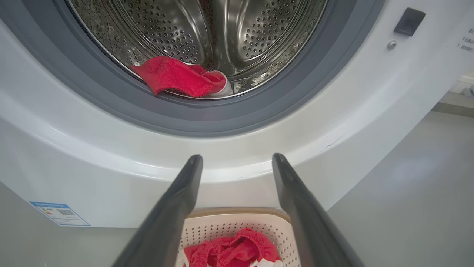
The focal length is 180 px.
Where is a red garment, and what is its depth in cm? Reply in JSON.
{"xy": [165, 73], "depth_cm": 25.3}
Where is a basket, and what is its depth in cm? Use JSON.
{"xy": [213, 223], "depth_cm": 35.9}
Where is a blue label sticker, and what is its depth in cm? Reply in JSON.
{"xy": [58, 211], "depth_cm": 32.8}
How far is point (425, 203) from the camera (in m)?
0.616
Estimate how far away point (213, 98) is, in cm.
27.1
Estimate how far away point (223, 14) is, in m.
0.432
